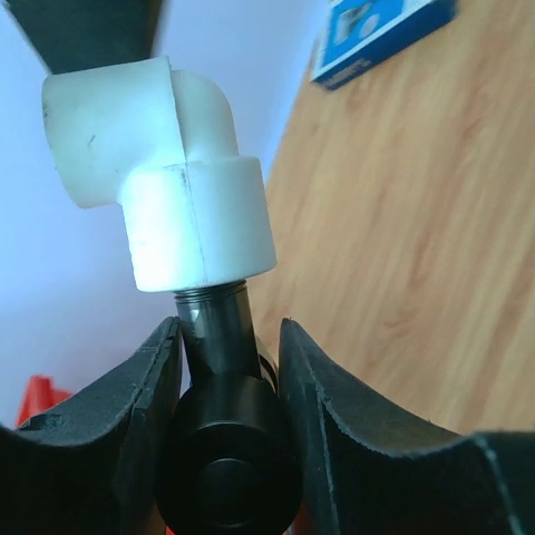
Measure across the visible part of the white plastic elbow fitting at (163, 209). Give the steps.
True size ≈ 5.3 cm
Edges: (138, 63), (177, 290)
Size in pixels = √((177 − 138)² + (290 − 63)²) = 230 px
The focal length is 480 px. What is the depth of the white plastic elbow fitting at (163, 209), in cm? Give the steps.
Distance from the camera = focal length × true size ÷ size in pixels = 480 × 5.3 ÷ 230 = 11.1 cm
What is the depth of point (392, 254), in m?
0.450
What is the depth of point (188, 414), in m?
0.102
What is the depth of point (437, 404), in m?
0.366
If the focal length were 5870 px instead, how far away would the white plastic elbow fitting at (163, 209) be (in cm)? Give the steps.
Distance from the camera = focal length × true size ÷ size in pixels = 5870 × 5.3 ÷ 230 = 135.3 cm
